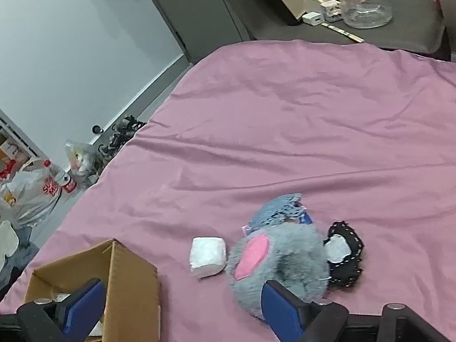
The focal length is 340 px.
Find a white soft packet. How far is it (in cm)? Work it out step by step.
Position in the image: (208, 256)
Edges: (207, 237), (208, 276)
Size in the image = √((208 − 207)² + (276 − 237)²) = 39 px
Physical size ≈ 4.6 cm
Distance from the camera = focal length × physical size ÷ size in the image = 340 × 4.6 ÷ 39 = 40.1 cm
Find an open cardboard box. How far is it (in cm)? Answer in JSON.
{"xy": [134, 303], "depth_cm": 34.5}
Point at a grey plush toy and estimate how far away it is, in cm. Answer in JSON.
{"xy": [282, 262], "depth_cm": 27.8}
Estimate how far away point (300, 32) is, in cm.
69.2
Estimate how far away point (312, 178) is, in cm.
38.6
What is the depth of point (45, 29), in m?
1.260
